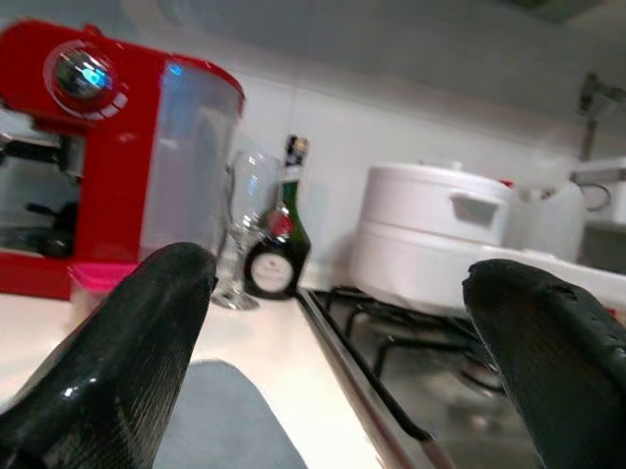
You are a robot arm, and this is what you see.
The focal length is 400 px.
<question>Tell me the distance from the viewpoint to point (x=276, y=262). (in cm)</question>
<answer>56.7 cm</answer>
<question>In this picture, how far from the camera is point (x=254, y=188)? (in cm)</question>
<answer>55.7 cm</answer>
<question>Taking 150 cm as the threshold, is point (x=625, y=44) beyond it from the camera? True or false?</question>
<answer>false</answer>
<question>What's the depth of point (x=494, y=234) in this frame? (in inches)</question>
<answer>18.8 in</answer>
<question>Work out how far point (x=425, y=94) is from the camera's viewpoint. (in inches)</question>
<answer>29.2 in</answer>
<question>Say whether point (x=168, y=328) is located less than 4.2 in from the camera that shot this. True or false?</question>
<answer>true</answer>
